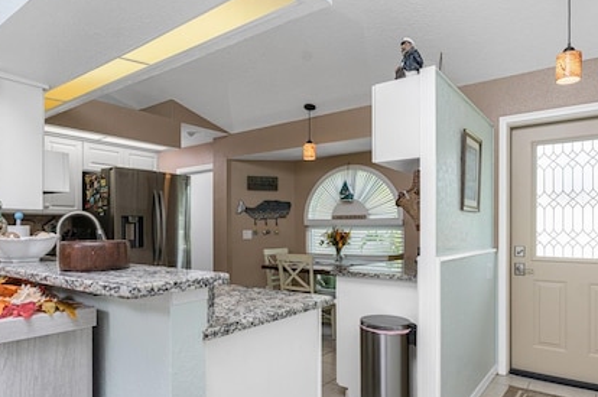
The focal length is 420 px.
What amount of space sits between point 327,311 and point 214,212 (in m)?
2.16

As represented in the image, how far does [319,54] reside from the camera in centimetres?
408

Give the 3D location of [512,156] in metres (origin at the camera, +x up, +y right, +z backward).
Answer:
(0.33, 1.77, -3.70)

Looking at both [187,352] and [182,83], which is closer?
[187,352]

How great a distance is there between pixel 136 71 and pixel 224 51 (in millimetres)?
1988

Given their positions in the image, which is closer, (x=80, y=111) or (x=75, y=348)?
(x=75, y=348)

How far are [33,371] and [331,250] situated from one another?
16.6 ft

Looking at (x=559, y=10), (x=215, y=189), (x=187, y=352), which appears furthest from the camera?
(x=215, y=189)

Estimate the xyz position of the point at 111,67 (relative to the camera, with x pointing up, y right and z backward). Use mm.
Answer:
(689, -997, -2283)

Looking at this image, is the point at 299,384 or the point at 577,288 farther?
the point at 577,288

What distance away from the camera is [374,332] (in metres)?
2.46

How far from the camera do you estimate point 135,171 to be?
13.8 feet

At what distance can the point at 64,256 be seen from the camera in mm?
1186

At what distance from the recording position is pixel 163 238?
4.45m

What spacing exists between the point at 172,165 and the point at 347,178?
2.68m

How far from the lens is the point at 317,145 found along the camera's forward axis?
16.5 ft

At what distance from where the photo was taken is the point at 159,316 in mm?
1083

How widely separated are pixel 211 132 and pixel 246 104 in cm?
78

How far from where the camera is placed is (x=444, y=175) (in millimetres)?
2526

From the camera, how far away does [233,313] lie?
135 cm

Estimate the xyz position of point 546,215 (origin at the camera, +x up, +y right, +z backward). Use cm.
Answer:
(-16, 201, -356)

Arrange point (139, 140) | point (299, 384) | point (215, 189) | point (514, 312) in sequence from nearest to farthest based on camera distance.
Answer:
point (299, 384)
point (514, 312)
point (139, 140)
point (215, 189)

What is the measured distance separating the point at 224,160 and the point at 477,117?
3418 mm
